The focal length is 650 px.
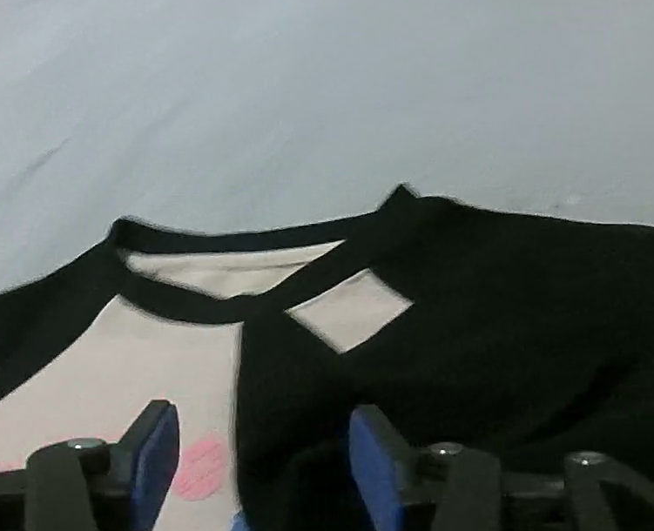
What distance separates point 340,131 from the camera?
389 millimetres

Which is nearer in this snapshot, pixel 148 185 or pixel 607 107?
pixel 607 107

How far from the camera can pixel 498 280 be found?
0.263 m

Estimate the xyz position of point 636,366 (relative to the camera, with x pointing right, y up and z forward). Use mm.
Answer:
(107, -35, 205)

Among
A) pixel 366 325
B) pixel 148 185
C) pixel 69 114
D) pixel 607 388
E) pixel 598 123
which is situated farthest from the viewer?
pixel 69 114

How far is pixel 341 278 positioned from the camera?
0.284m

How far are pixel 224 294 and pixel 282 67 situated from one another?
0.811 ft

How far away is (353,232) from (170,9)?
20.32 inches

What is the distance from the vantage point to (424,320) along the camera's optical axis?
25.7 cm

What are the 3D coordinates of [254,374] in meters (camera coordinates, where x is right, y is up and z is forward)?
(-0.026, -0.039, 0.231)

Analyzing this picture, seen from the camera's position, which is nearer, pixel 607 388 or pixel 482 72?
pixel 607 388

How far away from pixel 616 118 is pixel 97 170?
338mm

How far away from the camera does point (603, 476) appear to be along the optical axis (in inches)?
3.43

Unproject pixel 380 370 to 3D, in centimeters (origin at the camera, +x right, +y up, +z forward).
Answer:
(1.8, -3.5, 21.5)

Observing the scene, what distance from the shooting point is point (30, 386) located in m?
0.279

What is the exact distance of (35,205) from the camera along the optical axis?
0.417m

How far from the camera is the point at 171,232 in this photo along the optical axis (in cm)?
33.7

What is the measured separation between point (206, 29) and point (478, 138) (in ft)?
1.176

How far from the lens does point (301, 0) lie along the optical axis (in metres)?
0.597

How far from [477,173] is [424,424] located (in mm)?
165

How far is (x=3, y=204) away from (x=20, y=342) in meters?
0.176

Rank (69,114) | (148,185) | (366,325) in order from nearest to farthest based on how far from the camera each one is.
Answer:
(366,325) → (148,185) → (69,114)

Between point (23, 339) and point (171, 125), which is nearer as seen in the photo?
point (23, 339)
